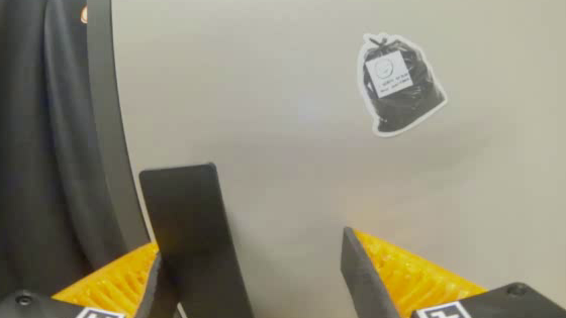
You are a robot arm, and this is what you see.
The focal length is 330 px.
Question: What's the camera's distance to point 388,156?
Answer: 169 millimetres

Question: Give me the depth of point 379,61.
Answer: 164 millimetres

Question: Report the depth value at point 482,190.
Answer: 171 millimetres

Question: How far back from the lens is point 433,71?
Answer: 164 millimetres

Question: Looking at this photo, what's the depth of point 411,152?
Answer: 169 millimetres

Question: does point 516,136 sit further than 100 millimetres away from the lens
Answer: yes

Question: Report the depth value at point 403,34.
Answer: 162 millimetres

